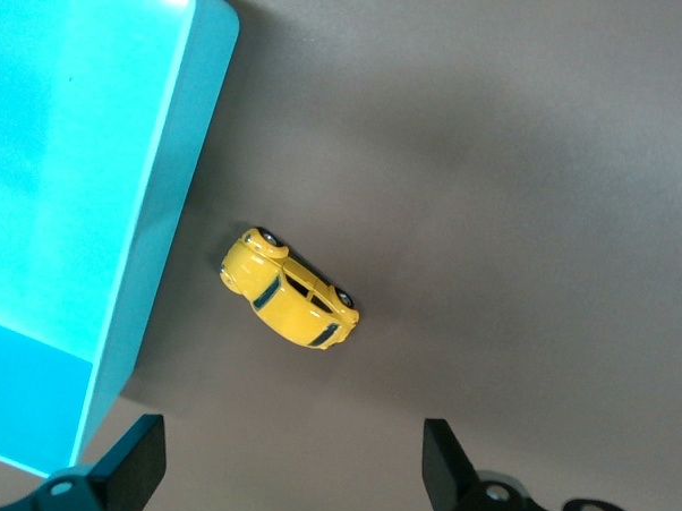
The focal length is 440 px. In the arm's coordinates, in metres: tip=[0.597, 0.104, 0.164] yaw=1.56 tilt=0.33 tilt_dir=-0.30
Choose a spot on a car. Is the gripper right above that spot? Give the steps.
Car: at (290, 304)
Where the gripper would land: (331, 269)
Offset right in the picture ≈ -0.025 m
Offset up in the picture ≈ -0.011 m
Picture right, in the arm's axes = (cos(yaw), sin(yaw)) = (cos(1.56), sin(1.56)) = (0.011, 1.000)
Picture up, in the arm's axes = (-sin(yaw), cos(yaw)) = (-1.000, 0.011)
Move = offset right * picture right + offset up * picture up = -0.025 * (0.011, 1.000) + (-0.011) * (-1.000, 0.011) = (0.011, -0.025) m
New position = tip + move = (0.597, 0.104) + (0.011, -0.025) = (0.608, 0.079) m
Length of the move = sqrt(0.011^2 + (-0.025)^2) = 0.027 m
Lined up (within 0.02 m)? 0.027 >= 0.02, so no
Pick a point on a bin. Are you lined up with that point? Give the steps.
Bin: at (71, 170)
Where the gripper would land: (331, 269)
Offset right in the picture ≈ -0.180 m
Offset up in the picture ≈ 0.073 m
Picture right, in the arm's axes = (cos(yaw), sin(yaw)) = (cos(1.56), sin(1.56)) = (0.011, 1.000)
Picture up, in the arm's axes = (-sin(yaw), cos(yaw)) = (-1.000, 0.011)
Move = offset right * picture right + offset up * picture up = -0.180 * (0.011, 1.000) + 0.073 * (-1.000, 0.011) = (-0.075, -0.179) m
New position = tip + move = (0.597, 0.104) + (-0.075, -0.179) = (0.522, -0.075) m
Length of the move = sqrt((-0.075)^2 + (-0.179)^2) = 0.194 m
Lined up (within 0.02 m)? 0.194 >= 0.02, so no
